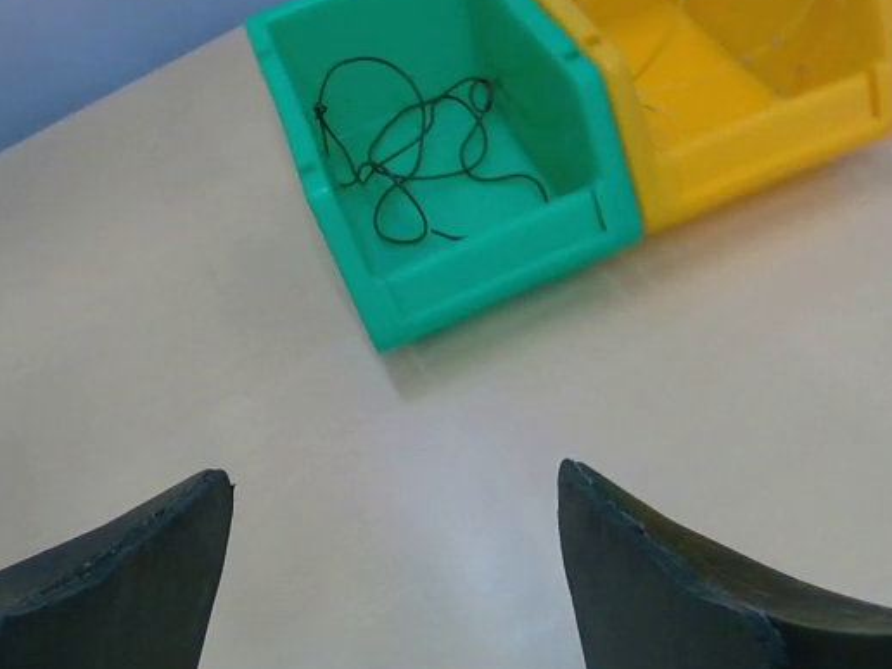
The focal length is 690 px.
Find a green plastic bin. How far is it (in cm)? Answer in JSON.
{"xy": [450, 26], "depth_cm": 35.4}
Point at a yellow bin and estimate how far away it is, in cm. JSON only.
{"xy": [745, 78], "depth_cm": 34.0}
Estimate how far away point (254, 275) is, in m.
0.355
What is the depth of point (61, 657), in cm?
7.8
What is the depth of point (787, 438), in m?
0.250
